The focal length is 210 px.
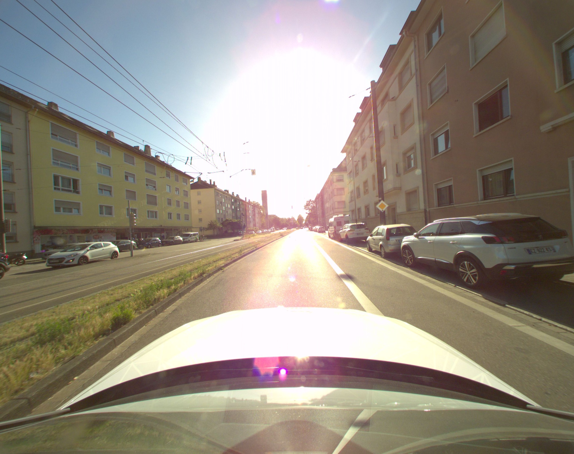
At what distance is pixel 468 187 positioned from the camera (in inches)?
418

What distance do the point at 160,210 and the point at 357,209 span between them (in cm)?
3581

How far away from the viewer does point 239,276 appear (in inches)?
265

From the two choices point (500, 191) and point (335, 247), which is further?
point (335, 247)

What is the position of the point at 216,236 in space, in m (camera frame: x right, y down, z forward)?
(-21.85, 3.18, 63.35)

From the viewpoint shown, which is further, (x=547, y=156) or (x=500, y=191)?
(x=500, y=191)

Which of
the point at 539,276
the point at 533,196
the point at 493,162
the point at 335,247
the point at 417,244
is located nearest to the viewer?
the point at 539,276

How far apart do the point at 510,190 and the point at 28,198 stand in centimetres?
3700

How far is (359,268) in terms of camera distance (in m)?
7.74

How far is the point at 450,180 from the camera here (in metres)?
12.1

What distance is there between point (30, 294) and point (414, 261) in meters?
11.8

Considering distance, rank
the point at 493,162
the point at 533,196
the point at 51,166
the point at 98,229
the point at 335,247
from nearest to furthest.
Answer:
1. the point at 533,196
2. the point at 493,162
3. the point at 335,247
4. the point at 51,166
5. the point at 98,229

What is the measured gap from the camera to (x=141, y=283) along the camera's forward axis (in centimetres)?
649

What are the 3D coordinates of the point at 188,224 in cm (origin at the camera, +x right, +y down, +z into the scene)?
(-2423, -22, 5053)

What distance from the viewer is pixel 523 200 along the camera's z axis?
8.06 metres

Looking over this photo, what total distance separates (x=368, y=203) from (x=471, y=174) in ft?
52.6

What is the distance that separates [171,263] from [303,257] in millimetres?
6692

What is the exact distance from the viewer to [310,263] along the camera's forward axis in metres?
9.01

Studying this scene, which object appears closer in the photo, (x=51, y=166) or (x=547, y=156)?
(x=547, y=156)

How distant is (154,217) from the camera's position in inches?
1562

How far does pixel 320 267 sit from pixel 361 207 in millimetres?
23486

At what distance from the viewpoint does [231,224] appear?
67510 mm

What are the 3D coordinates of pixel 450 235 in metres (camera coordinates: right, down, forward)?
(4.22, 0.25, 5.67)
